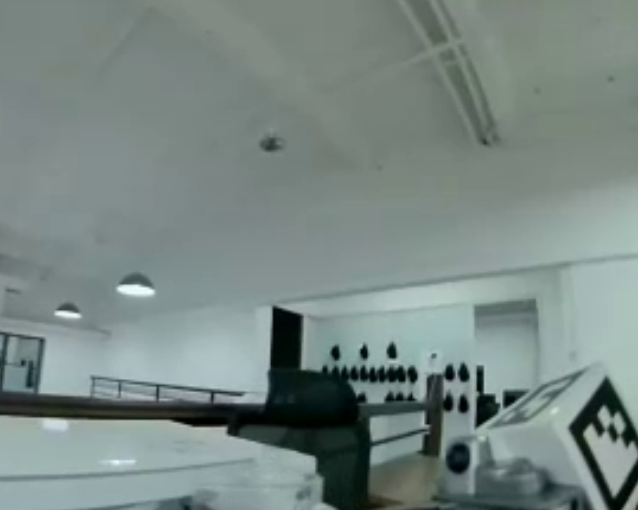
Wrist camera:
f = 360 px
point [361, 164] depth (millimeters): 4015
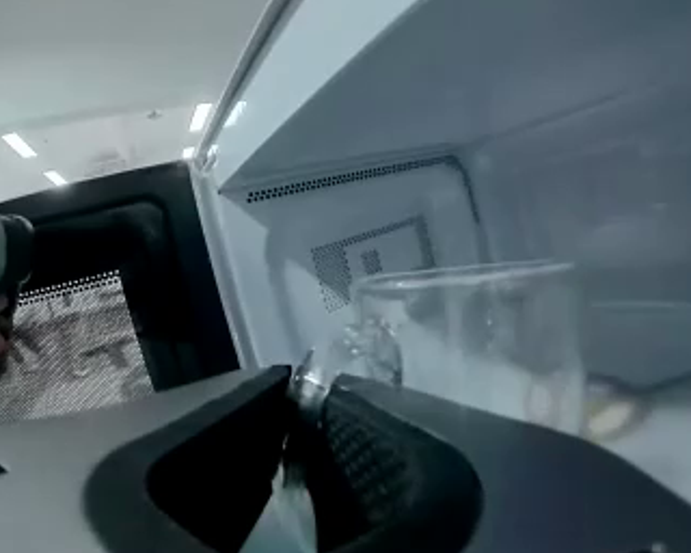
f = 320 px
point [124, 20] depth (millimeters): 1701
